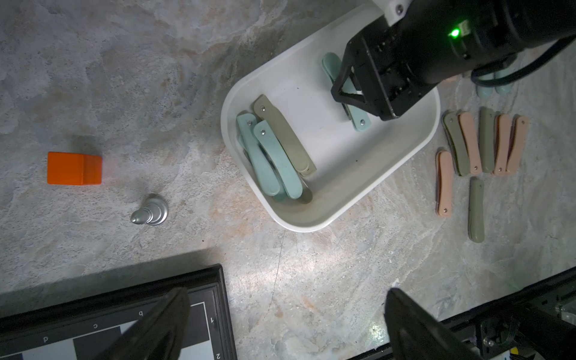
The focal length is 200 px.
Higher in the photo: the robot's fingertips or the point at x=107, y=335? The robot's fingertips
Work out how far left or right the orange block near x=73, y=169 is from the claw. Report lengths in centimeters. Left by 20.2 cm
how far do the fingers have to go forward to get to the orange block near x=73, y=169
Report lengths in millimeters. 116 mm
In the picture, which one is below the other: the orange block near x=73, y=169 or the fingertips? The fingertips
